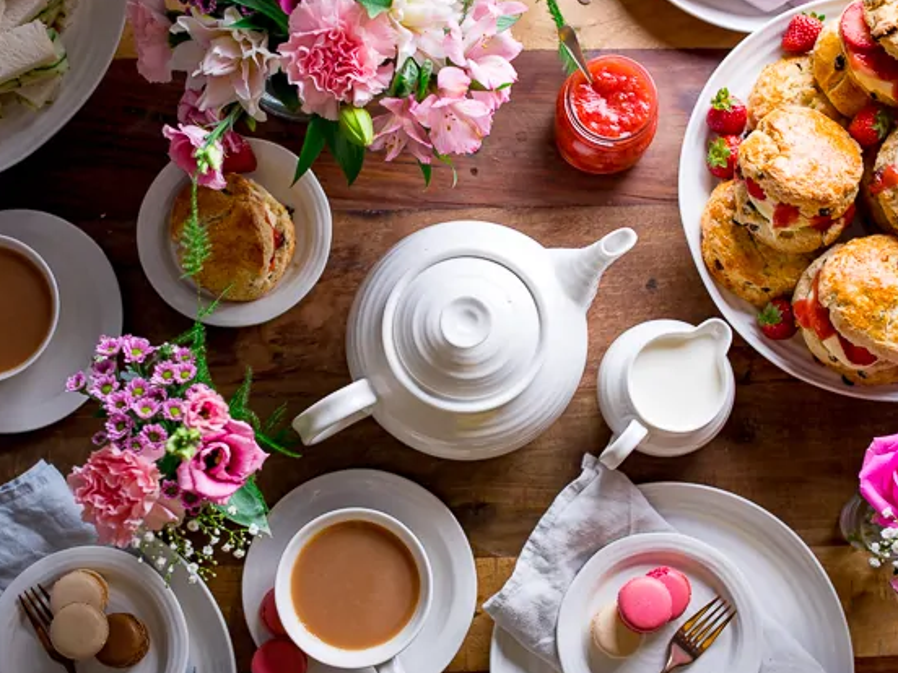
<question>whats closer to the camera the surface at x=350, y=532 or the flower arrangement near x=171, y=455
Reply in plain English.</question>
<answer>The flower arrangement near x=171, y=455, it seems.</answer>
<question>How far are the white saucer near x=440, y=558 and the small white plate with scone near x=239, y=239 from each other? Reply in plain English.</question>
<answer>It's about 0.248 meters.</answer>
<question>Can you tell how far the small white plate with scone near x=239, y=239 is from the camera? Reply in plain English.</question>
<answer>The small white plate with scone near x=239, y=239 sits about 0.932 meters away.</answer>
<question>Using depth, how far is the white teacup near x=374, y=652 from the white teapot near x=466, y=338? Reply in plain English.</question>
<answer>0.220 meters or so.</answer>
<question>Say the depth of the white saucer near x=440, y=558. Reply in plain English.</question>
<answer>It's 0.964 meters away.</answer>
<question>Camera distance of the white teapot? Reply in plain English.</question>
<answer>I'd estimate 0.830 meters.</answer>
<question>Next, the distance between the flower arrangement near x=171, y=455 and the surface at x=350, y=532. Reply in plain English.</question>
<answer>Looks like 0.163 meters.</answer>
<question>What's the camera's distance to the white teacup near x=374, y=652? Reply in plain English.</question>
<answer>0.911 meters.</answer>
